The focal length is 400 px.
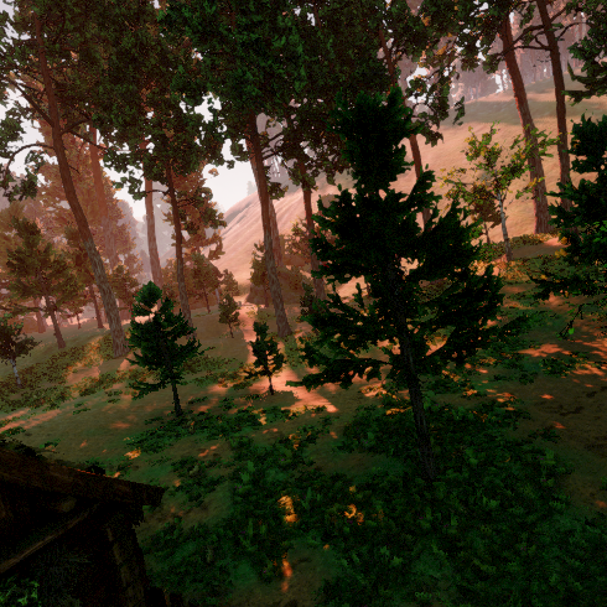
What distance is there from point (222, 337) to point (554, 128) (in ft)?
184

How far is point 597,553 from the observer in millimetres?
6534

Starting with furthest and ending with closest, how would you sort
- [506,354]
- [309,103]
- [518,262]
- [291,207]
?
[291,207]
[518,262]
[309,103]
[506,354]

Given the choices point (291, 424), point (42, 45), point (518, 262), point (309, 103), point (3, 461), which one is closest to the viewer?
point (3, 461)

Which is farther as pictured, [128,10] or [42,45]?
[42,45]

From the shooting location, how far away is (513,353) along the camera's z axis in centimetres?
1684

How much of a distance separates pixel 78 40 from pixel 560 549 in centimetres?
3816

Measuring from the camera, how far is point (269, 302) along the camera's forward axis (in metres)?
40.6

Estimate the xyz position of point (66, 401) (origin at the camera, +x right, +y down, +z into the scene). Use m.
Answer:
(-14.11, 5.93, 24.01)

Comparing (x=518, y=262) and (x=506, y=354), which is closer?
(x=506, y=354)

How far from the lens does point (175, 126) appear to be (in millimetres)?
28425

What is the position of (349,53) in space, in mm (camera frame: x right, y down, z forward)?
(3156, -16626, 26918)

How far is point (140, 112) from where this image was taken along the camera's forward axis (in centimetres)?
2862

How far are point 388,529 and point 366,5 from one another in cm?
3241

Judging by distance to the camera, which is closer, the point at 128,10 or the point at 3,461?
the point at 3,461

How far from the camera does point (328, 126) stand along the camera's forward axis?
8.68m

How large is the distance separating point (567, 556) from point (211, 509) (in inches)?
321

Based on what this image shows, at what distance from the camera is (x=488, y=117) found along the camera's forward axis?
7282cm

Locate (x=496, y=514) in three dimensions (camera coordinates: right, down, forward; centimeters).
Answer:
(390, 428, 775)

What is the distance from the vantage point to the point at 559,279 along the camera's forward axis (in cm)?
1473

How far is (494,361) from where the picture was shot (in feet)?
53.5

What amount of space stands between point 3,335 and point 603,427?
34472mm

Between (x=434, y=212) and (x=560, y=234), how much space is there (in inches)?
430
